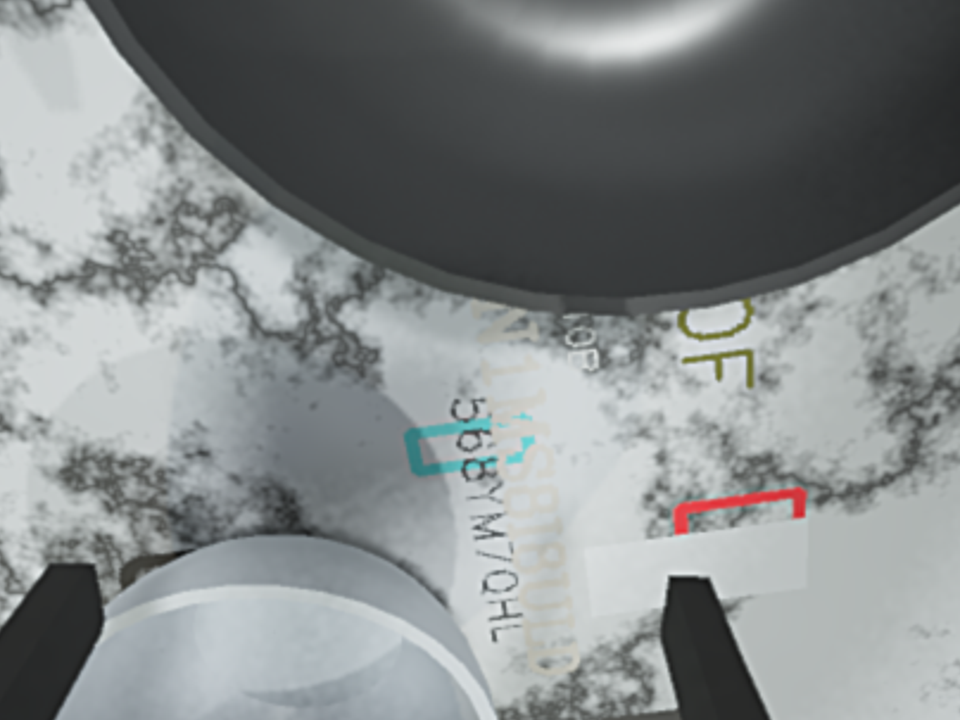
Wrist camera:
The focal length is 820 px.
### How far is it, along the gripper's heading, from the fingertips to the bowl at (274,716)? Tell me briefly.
Something like 63 mm.

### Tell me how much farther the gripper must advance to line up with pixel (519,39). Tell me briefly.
Close to 62 mm.

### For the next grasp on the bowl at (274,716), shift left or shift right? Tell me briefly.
Left!

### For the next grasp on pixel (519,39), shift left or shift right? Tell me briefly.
Going by the photo, right.

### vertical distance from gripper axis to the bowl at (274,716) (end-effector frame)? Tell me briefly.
Roughly 96 mm down.

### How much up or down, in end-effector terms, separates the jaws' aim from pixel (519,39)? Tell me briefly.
Move 67 mm up.

